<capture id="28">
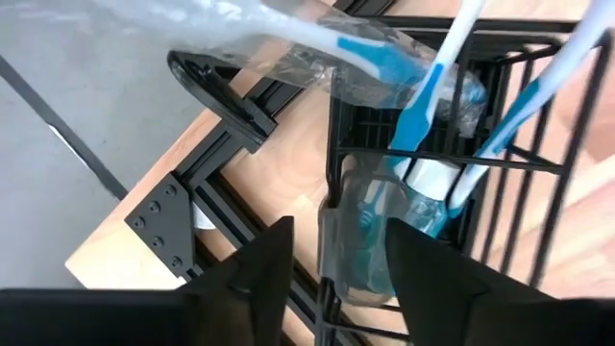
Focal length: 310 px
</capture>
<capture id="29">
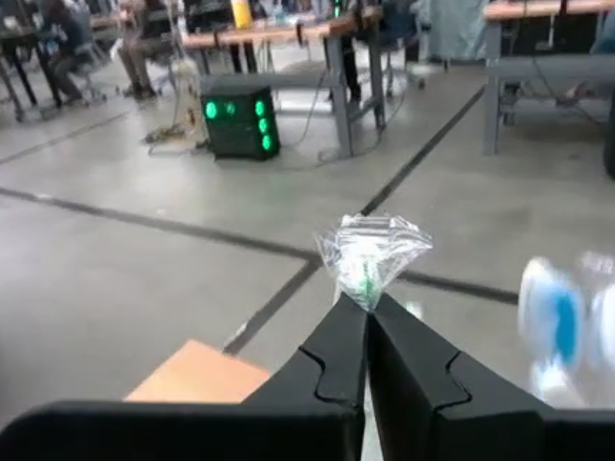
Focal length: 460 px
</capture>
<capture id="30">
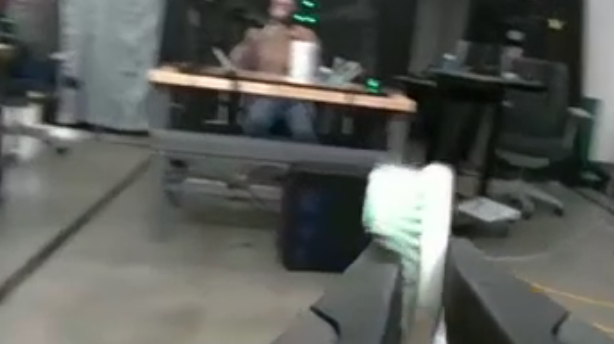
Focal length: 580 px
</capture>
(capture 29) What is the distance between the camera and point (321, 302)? 178 cm
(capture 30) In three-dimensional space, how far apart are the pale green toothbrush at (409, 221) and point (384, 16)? 434 cm
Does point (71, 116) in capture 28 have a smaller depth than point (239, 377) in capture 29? Nope
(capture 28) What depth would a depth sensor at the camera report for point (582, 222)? 19 cm
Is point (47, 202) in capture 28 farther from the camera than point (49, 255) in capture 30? Nope
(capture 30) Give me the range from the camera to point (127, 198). 348 cm
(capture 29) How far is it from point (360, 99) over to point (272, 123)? 71 cm
